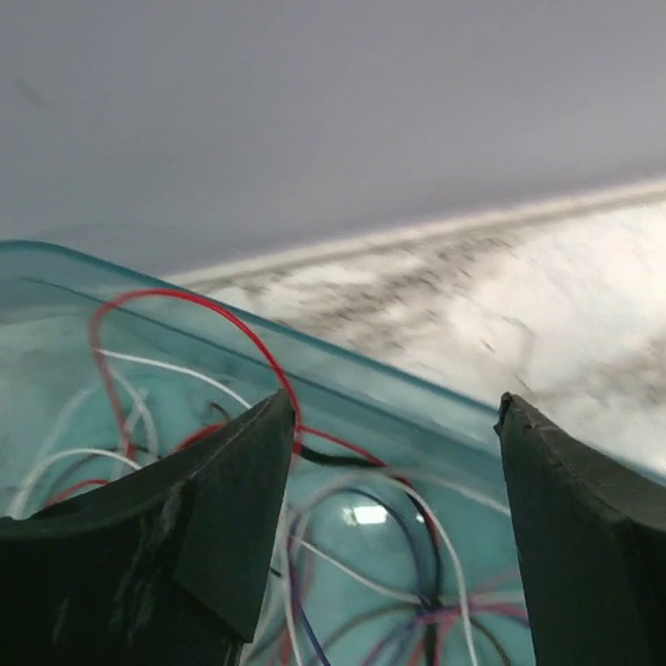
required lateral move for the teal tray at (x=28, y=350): Left
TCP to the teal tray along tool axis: 0.094 m
